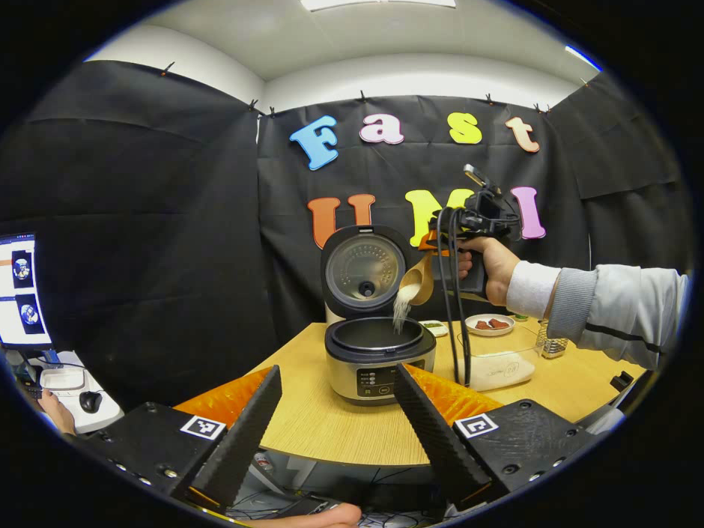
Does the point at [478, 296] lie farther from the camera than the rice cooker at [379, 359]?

No.

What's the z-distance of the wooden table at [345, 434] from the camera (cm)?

About 30.8 centimetres.

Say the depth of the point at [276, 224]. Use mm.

About 1074 millimetres.

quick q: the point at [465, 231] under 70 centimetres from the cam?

Yes.

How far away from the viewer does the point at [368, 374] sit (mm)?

About 375 millimetres.

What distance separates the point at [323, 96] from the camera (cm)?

About 109.3 centimetres.

